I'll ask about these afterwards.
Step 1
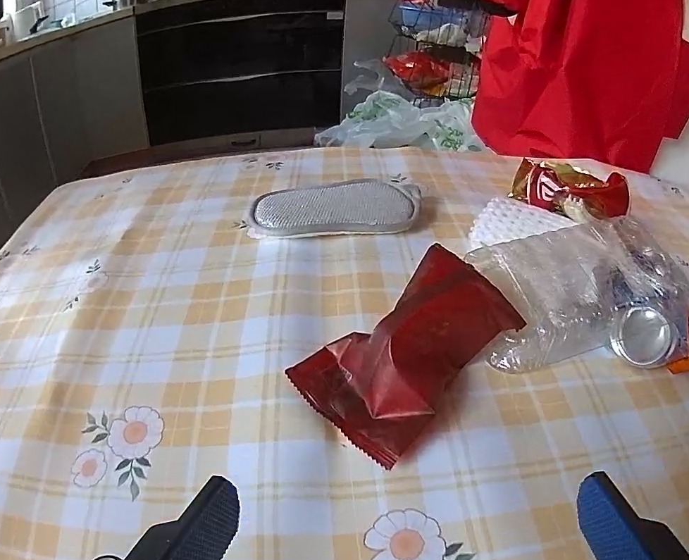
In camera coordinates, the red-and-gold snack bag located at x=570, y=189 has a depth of 0.338 m.
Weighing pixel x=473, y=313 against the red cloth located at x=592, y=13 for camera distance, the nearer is pixel x=473, y=313.
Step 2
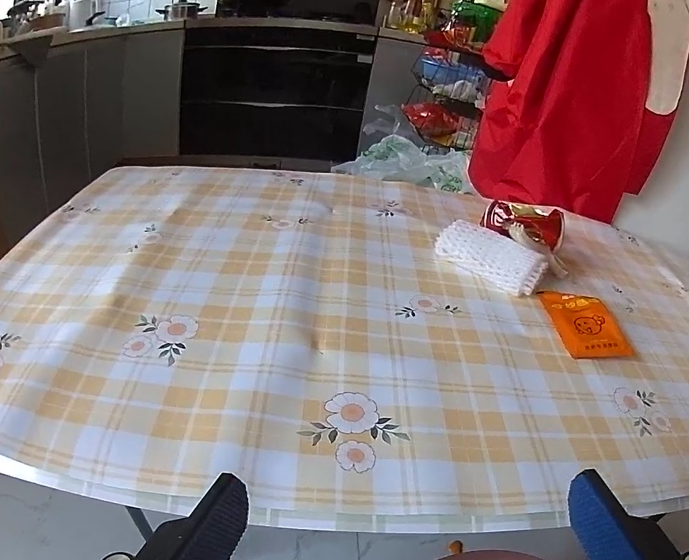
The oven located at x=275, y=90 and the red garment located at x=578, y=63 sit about 1.590 m from each other.
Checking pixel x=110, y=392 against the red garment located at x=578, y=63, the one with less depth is pixel x=110, y=392.
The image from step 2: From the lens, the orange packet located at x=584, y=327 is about 0.409 m away.
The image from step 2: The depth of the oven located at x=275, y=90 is 1.909 m.
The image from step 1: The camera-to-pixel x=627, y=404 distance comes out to 0.238 m.
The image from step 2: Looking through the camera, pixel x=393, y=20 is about 1.883 m away.
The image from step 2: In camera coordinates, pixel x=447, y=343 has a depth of 0.377 m.
